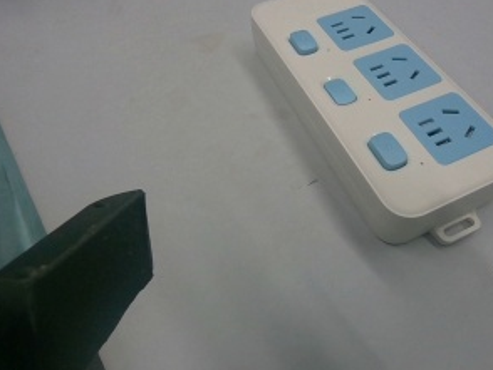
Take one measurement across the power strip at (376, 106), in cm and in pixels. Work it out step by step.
Actual size ≈ 7.9 cm
Endpoints: (318, 165), (426, 57)
Size in the image = √((426 − 318)² + (165 − 57)²) = 153 px
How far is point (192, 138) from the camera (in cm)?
20.3
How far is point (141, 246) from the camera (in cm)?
8.8
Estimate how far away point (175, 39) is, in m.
0.253
